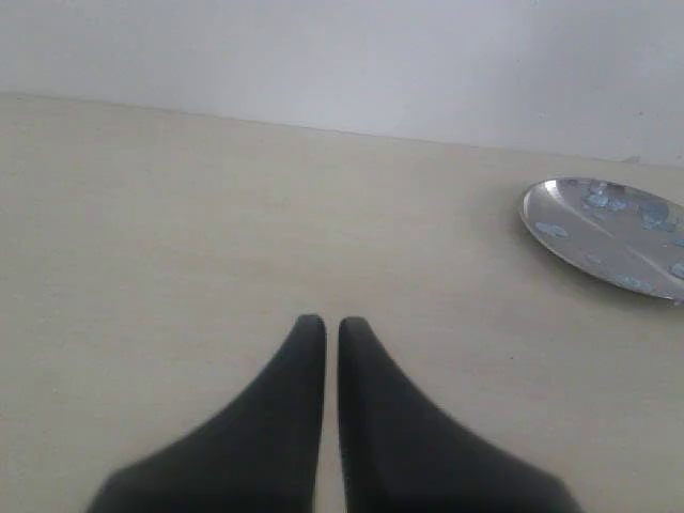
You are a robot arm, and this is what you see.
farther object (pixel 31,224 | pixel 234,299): pixel 31,224
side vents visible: nope
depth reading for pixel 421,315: 397 millimetres
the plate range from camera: 509 millimetres
